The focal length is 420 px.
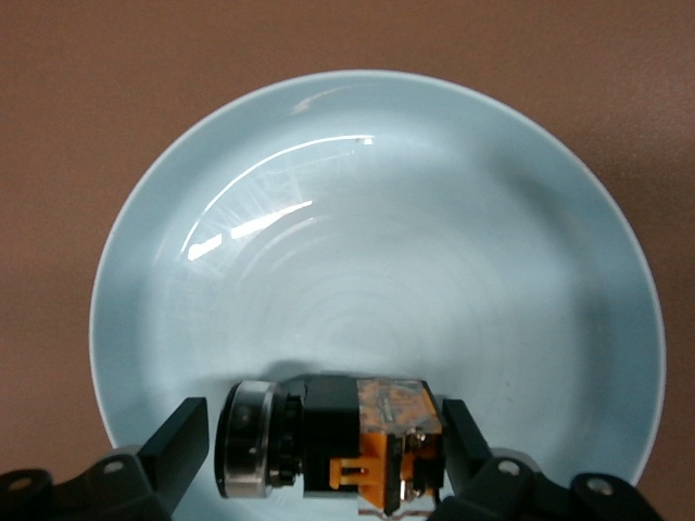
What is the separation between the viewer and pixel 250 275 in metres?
0.151

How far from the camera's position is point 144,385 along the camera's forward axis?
0.156m

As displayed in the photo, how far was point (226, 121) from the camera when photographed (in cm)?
13.3

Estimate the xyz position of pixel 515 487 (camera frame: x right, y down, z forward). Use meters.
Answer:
(0.039, 0.053, 0.099)

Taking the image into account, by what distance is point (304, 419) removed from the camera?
0.125 metres

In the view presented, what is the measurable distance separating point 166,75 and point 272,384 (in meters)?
0.117

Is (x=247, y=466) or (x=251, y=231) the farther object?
(x=251, y=231)

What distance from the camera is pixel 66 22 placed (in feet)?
0.507

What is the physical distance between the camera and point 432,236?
0.459ft

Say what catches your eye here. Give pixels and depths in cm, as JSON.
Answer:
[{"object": "pale blue plate", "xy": [380, 217], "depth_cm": 14.2}, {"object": "orange switch", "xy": [364, 434], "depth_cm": 12.0}]

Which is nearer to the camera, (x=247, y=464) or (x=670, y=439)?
(x=247, y=464)

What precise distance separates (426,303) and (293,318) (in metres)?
0.047

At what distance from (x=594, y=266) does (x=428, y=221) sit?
2.07 inches

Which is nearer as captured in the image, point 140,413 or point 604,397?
point 604,397

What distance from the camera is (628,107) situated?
13.3 cm

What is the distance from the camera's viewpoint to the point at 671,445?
0.475 ft

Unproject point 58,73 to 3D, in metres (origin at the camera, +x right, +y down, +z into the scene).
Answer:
(-0.111, -0.072, 0.158)

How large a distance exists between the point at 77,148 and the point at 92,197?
19 mm
